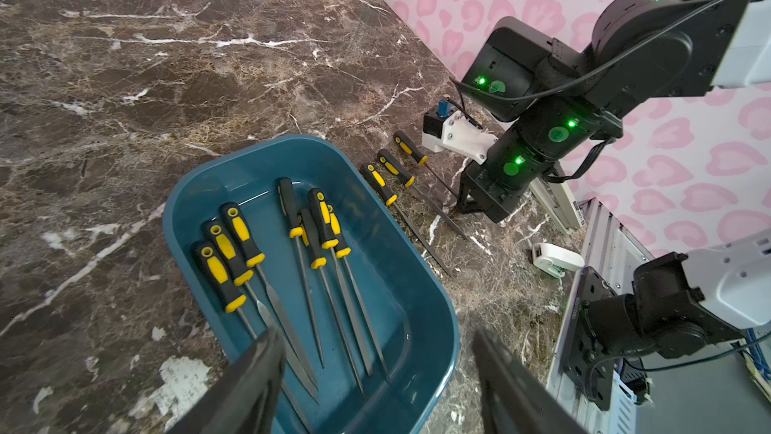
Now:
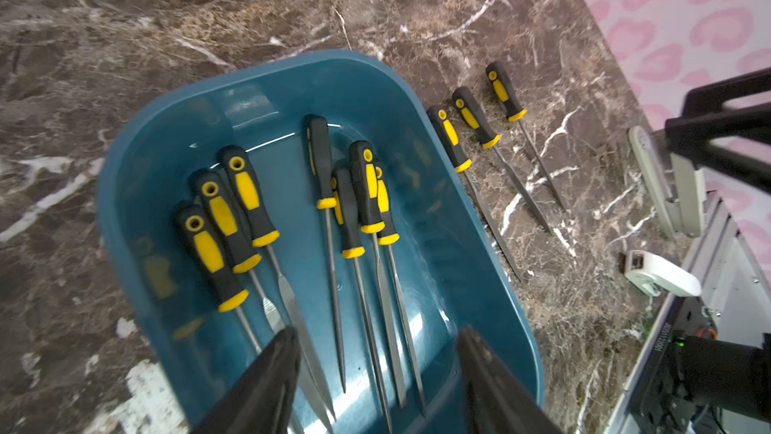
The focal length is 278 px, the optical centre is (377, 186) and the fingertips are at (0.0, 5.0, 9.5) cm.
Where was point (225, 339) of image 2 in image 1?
[232, 332]
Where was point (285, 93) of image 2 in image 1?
[261, 166]
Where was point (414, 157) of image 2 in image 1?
[353, 195]
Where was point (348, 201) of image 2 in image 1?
[310, 229]
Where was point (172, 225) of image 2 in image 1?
[192, 255]
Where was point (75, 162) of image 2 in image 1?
[122, 225]
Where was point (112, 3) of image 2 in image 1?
[144, 128]
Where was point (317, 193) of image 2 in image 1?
[289, 227]
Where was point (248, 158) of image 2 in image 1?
[240, 208]
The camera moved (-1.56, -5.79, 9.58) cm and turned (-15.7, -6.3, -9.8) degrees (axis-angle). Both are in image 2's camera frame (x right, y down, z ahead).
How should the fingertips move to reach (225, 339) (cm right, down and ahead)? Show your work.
Same point in image 1: (232, 332)
Lens distortion: small
With the camera's turn undone = (232, 332) rotated by (15.7, 6.3, 9.8) degrees = (265, 221)
Shift in y = 221 - 339 = -118 px
Pixels from centre = 221 - 186 = 35 px
Depth = (focal length · move down - pixels from centre · move ahead) / shift = (278 · (-5.79) - 35 · 9.58) / (-118) = (-1609.62 - 335.3) / (-118) = -1944.92 / (-118) = 16.5 cm
Right of the camera ≈ -9.0 cm
Down from the camera ≈ 8.6 cm
From the fingertips = (right, down, depth) - fingertips = (-9.0, 8.6, 16.5) - (0.0, 5.0, 9.5) = (-9.0, 3.6, 7.0) cm
If I closed now, would that point be between the fingertips? no
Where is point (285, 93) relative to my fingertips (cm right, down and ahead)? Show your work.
Same point in image 1: (261, 166)
Lens distortion: small, but non-square pixels can throw off triangulation
Depth by eye ≈ 16.3 cm
Right of the camera ≈ -5.4 cm
Down from the camera ≈ -5.1 cm
From the fingertips = (right, down, depth) - fingertips = (-5.4, -5.1, 16.3) - (0.0, 5.0, 9.5) = (-5.4, -10.1, 6.8) cm
If I closed now, would that point be between the fingertips? no
